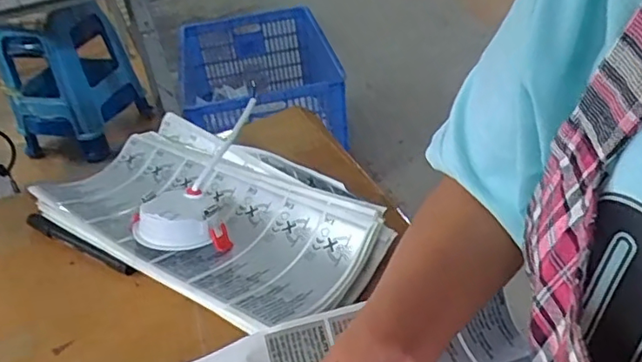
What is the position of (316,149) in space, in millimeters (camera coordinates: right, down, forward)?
(-5, -34, 607)

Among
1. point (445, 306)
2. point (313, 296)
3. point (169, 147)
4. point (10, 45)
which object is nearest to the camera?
point (445, 306)

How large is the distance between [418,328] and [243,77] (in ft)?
7.469

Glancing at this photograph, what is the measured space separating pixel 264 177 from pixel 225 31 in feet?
6.408

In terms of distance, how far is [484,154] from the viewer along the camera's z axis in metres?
0.337

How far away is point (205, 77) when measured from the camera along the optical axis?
228.6 cm

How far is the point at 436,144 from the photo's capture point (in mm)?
383

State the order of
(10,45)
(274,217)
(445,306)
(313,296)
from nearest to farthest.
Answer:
(445,306), (313,296), (274,217), (10,45)

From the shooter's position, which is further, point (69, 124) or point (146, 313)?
point (69, 124)

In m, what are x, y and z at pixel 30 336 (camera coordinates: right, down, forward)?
(-0.221, 0.118, 0.432)

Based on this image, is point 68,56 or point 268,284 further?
point 68,56

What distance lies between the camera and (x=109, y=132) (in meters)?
2.268

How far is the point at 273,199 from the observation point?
0.488m

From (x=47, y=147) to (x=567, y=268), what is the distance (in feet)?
8.279

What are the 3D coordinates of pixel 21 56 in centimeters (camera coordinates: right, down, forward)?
(-117.4, -48.6, 222.8)

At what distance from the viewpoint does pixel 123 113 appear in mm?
2493

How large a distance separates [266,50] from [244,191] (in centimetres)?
198.7

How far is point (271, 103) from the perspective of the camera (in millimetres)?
1616

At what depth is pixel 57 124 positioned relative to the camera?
2.327 meters

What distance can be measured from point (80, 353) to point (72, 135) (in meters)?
2.136

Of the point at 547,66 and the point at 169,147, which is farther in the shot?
the point at 169,147

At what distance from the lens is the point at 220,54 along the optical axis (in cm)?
235.0

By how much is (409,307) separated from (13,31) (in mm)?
2173
